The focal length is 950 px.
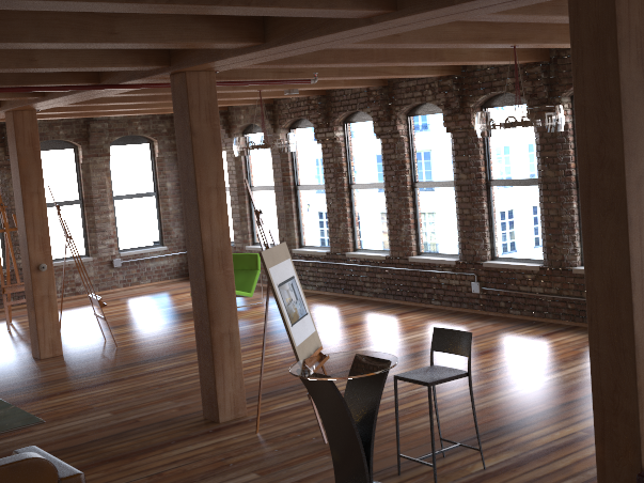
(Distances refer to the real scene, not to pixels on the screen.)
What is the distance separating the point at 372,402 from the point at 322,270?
8.94 metres

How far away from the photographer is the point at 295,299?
790cm

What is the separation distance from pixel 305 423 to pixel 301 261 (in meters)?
7.48

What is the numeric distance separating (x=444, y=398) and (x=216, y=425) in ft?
6.73

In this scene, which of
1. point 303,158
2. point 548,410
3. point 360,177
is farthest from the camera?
point 303,158

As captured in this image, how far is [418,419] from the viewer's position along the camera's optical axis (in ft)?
26.2

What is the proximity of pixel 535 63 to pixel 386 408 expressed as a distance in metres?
4.69

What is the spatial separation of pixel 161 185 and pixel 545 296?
9.12m

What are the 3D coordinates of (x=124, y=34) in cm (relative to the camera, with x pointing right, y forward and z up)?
(-128, 620, 134)

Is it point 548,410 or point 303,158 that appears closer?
point 548,410

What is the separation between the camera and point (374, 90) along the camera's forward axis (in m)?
13.2

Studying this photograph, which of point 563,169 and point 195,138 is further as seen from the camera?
point 563,169

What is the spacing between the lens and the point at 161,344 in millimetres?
12239

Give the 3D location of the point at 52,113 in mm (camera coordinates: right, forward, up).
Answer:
(-4185, 14954, 1993)

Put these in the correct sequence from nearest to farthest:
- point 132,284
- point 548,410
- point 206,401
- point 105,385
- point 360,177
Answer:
point 548,410
point 206,401
point 105,385
point 360,177
point 132,284

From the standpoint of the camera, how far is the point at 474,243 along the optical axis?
12291 mm

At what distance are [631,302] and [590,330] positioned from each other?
32 cm

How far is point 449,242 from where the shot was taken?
1294 centimetres

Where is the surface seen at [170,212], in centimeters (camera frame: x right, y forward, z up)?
(-290, 1831, 57)

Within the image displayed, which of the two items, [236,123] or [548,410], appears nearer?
[548,410]

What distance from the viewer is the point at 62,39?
5.97m

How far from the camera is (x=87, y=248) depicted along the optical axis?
17517 millimetres

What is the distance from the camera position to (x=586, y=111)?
4.78 meters
